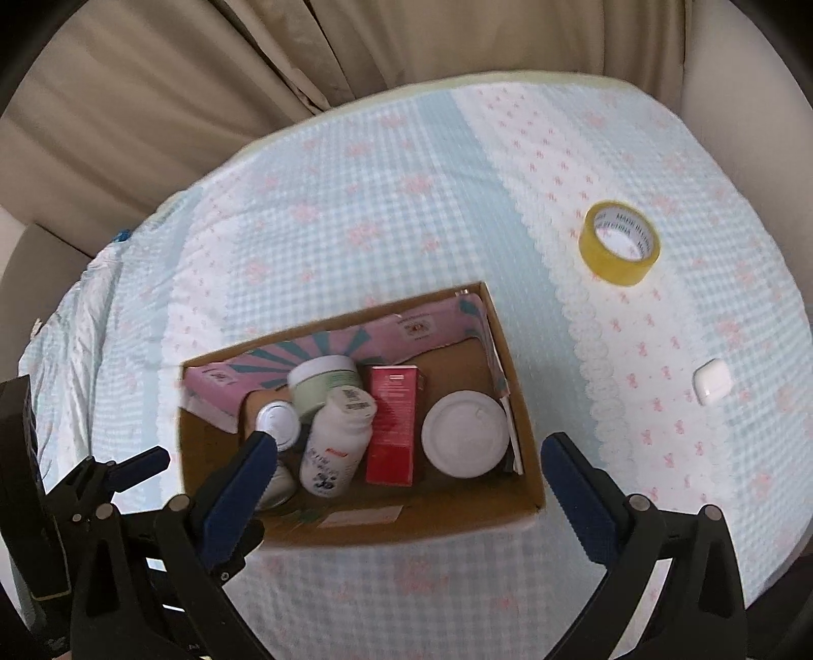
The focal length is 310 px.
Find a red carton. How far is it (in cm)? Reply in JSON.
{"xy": [394, 424], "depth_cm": 26.2}
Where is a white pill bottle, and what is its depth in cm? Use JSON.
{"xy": [336, 442], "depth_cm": 23.5}
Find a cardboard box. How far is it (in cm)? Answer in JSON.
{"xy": [473, 523], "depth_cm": 17.4}
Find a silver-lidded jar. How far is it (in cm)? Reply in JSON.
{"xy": [277, 422], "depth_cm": 28.4}
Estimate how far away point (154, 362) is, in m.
0.426
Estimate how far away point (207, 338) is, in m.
0.401
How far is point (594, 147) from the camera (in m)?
0.337
